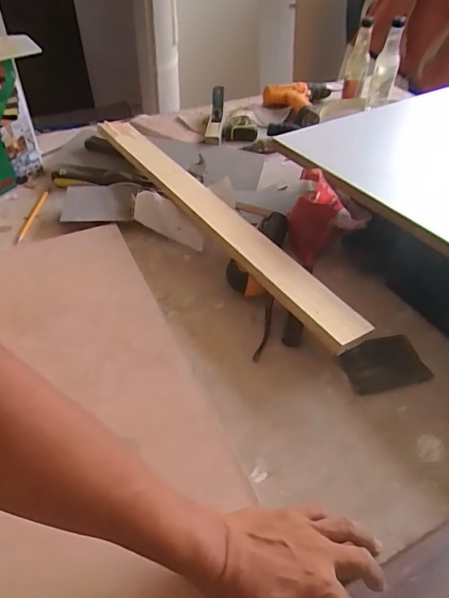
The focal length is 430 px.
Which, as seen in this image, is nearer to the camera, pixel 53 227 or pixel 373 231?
pixel 373 231

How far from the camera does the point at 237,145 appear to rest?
3.244 ft

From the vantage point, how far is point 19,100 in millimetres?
801

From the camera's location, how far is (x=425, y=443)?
49.8 centimetres

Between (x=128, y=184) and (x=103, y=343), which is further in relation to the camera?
(x=128, y=184)

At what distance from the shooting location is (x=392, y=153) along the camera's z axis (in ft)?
3.890

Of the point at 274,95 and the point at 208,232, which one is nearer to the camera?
the point at 208,232

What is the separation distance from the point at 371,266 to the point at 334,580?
0.456m

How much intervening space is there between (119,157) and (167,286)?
0.354m

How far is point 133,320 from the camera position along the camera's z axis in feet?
1.954

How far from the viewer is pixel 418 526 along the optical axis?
0.434 meters

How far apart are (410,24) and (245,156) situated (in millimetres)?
1311

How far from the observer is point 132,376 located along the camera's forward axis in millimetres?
531

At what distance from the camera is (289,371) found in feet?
1.841

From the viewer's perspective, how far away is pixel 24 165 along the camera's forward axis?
855 mm

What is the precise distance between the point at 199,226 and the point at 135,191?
0.471 feet

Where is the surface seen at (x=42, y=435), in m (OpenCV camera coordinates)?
(-0.111, 0.083, 0.262)

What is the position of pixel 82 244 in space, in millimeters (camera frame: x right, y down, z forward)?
(-239, -92, 725)

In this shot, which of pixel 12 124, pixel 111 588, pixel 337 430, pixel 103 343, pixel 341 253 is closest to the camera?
pixel 111 588

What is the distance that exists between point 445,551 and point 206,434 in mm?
1003

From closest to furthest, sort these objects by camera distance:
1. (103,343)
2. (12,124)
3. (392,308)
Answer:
(103,343)
(392,308)
(12,124)

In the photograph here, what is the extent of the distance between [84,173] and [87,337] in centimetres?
42.0

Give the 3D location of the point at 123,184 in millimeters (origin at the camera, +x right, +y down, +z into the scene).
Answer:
(-191, -217, 811)
